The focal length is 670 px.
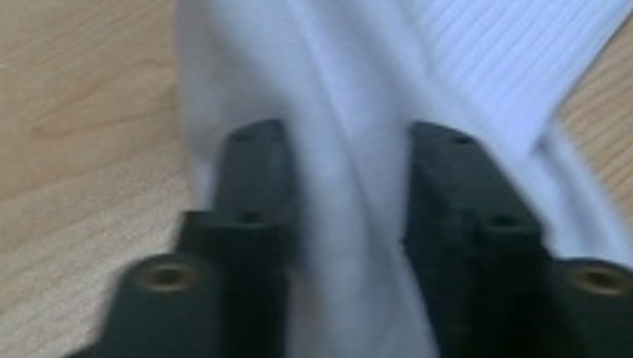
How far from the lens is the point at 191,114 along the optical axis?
13.5 centimetres

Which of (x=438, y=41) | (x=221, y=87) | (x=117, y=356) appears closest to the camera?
(x=117, y=356)

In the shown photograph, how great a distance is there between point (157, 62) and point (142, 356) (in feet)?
0.306

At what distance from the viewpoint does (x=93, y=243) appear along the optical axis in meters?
0.128

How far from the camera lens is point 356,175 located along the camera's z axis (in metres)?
0.112

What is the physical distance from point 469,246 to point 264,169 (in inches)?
1.19

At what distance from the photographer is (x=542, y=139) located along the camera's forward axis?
13.8cm

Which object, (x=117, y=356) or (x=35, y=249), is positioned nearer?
(x=117, y=356)

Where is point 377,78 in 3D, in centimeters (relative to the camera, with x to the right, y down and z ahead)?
(1.1, -1.8, 12.1)

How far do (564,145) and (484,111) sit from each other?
0.018m

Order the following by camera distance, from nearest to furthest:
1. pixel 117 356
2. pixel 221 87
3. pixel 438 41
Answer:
pixel 117 356
pixel 221 87
pixel 438 41

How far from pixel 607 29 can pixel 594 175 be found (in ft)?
0.125

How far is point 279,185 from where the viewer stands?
0.089m

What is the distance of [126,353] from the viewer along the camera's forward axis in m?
0.063

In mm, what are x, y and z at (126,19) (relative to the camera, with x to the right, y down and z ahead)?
(-42, -35, 148)

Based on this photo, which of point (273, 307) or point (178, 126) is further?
point (178, 126)

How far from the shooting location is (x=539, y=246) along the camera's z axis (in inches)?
3.08

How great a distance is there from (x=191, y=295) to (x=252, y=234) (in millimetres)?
11

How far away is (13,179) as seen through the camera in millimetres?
131

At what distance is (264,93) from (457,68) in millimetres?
49

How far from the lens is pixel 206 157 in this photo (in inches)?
5.00

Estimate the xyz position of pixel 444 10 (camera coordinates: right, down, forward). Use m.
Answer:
(0.029, -0.037, 0.150)
